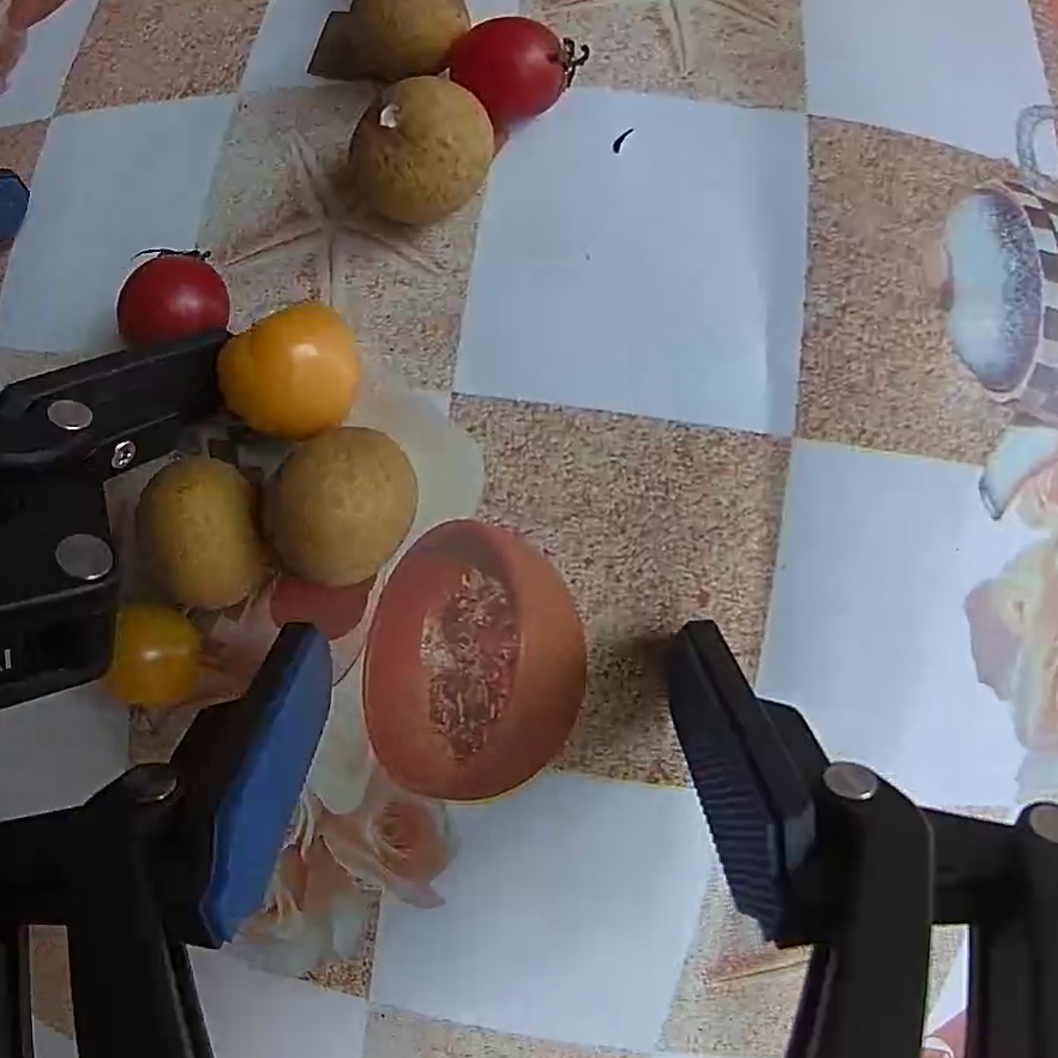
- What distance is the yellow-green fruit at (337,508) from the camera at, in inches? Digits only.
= 4.6
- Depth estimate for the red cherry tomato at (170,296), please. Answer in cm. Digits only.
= 12.9
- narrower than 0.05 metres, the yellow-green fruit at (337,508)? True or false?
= true
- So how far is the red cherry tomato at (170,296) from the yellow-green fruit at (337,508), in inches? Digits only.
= 2.2
